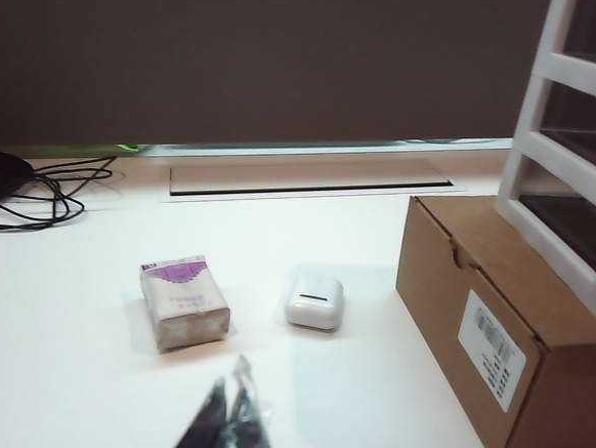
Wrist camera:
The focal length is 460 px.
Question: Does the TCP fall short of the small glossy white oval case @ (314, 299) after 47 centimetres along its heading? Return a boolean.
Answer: false

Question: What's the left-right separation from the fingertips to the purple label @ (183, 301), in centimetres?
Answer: left 6

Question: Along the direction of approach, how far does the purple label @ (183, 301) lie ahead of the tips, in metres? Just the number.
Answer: 0.20

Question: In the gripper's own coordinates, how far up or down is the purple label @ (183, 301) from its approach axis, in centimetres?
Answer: down 14

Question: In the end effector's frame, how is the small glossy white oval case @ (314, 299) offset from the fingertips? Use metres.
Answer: right 0.04, down 0.14, forward 0.21

